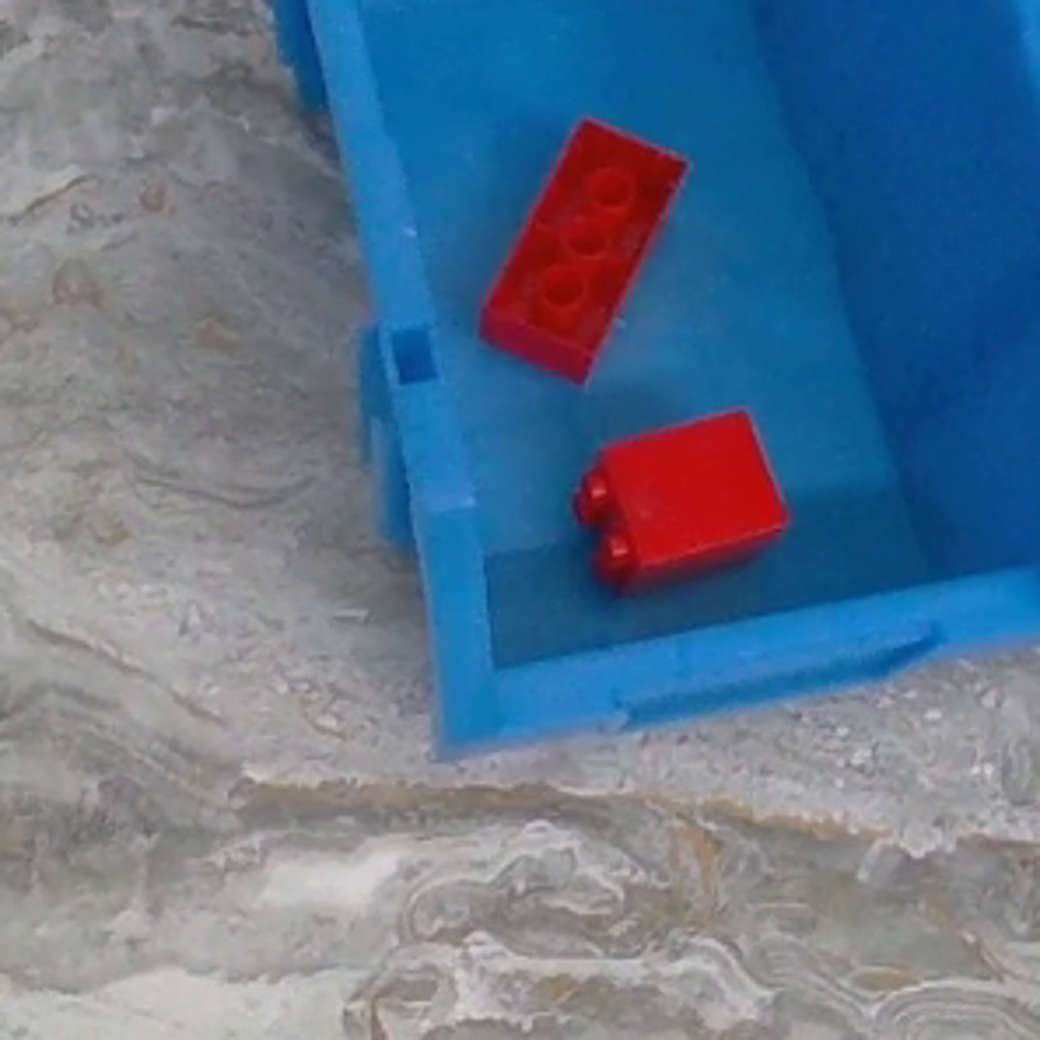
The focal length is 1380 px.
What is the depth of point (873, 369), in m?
0.367
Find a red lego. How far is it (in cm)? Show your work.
Pixel: (607, 201)
Endpoints: (528, 357), (633, 139)
Apparent size = sqrt((633 - 528)^2 + (357 - 139)^2) = 242 px
Real size: about 6.8 cm
Distance from the camera = focal length * real size / apparent size = 1380 * 6.8 / 242 = 38.8 cm
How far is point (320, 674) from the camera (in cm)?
35.8
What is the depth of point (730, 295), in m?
0.381
